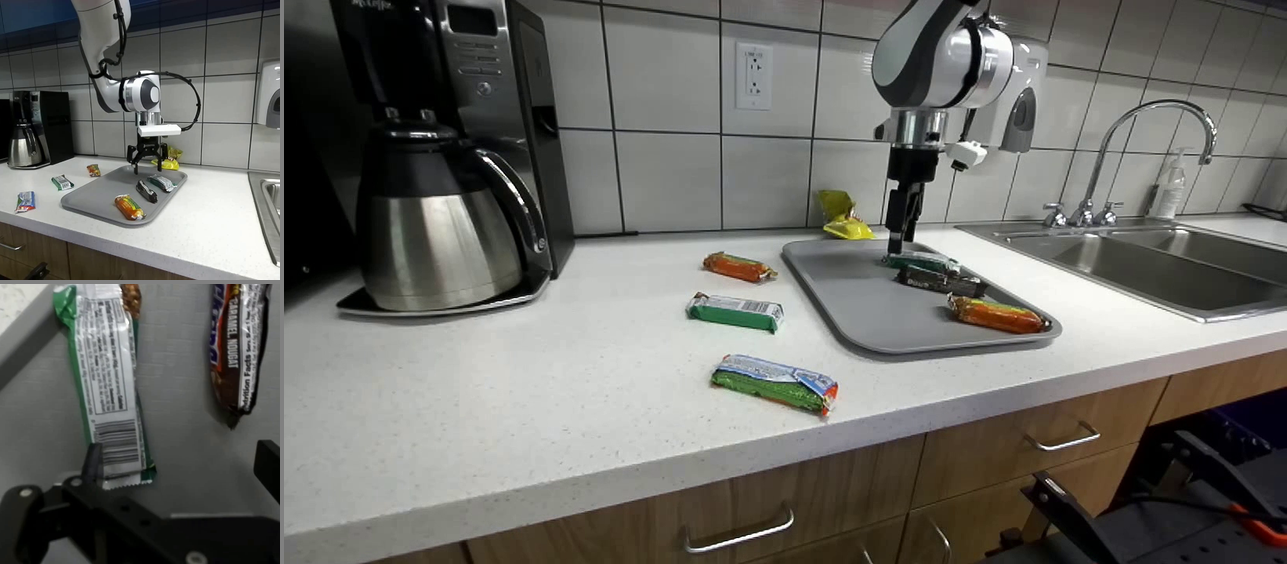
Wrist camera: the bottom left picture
The difference in camera distance, the surface at [64, 334] minus the surface at [75, 336], is 2.5 cm.
The difference in camera distance, the surface at [232, 390] minus the surface at [219, 534], is 8.3 cm.
The difference in camera distance, the surface at [213, 509] minus the surface at [246, 525], is 13.8 cm.
The scene depth at the dark brown bar @ [235, 349] is 16.6 cm.
The estimated depth of the surface at [98, 420] from the camera is 17.0 cm.
The real-world distance between the surface at [64, 334] and the surface at [213, 509] is approximately 17.2 cm.
